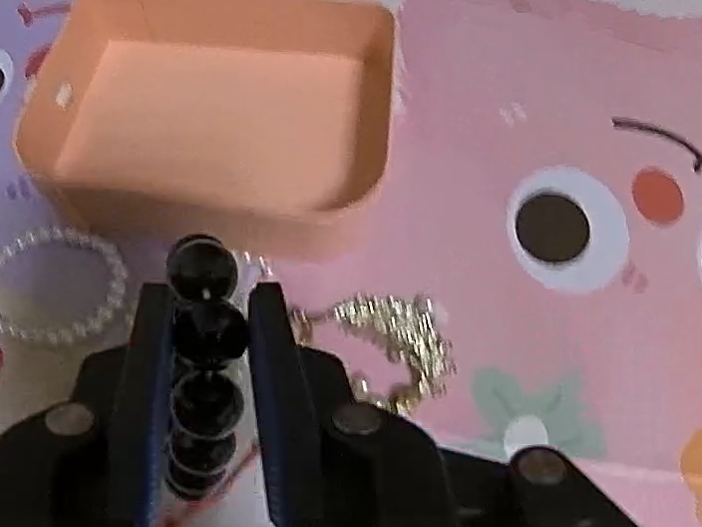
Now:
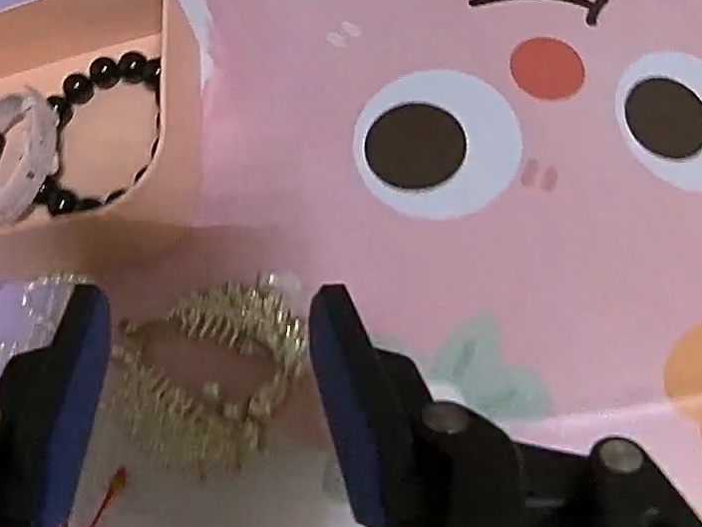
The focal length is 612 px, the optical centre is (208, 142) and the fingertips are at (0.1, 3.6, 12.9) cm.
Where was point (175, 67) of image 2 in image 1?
[387, 103]
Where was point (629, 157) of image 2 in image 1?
[698, 285]
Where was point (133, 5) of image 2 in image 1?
[351, 31]
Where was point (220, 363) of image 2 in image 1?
[374, 362]
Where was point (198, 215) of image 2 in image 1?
[372, 231]
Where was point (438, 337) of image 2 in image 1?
[539, 382]
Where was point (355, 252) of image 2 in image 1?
[492, 298]
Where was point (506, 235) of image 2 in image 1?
[602, 317]
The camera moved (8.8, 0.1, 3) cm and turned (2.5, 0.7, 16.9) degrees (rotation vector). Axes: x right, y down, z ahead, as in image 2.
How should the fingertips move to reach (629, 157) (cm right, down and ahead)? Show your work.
In image 1: (698, 285)
Lens distortion: too large to triangulate
Depth by eye: about 19.5 cm
Right of the camera: about 16.3 cm
Down from the camera: about 0.6 cm
From the fingertips = (right, down, depth) - fingertips = (16.3, 0.6, 19.5) - (0.1, 3.6, 12.9) = (16.2, -3.0, 6.6) cm
Between the fingers? no
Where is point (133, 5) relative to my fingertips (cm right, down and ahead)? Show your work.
In image 1: (351, 31)
Lens distortion: small
Corrected for the turn = (351, 31) rotated by (-2.5, -0.7, -16.9) degrees = (308, 23)
Disparity in x = 308 - 133 = 175 px
Pixels from centre = 308 - 208 = 100 px
Depth = (focal length * move right - pixels from centre * move ahead) / disparity = (612 * 8.8 - 100 * 3) / 175 = (5385.6 - 300) / 175 = 5085.6 / 175 = 29.1 cm
Right of the camera: about -3.7 cm
Down from the camera: about -6.6 cm
From the fingertips = (right, down, depth) - fingertips = (-3.7, -6.6, 29.1) - (0.1, 3.6, 12.9) = (-3.8, -10.2, 16.2) cm
Between the fingers? no
